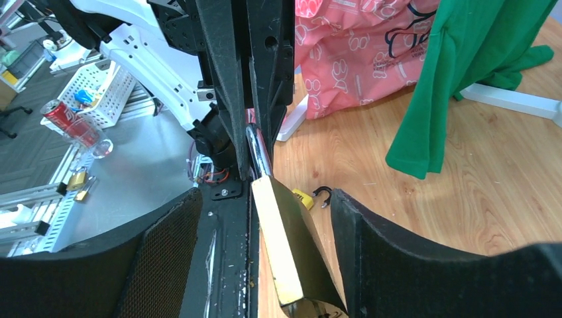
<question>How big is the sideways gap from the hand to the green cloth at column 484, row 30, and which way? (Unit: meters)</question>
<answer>Close to 0.282 metres right.</answer>
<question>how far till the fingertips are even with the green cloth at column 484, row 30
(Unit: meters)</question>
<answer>Around 0.296 metres forward.</answer>
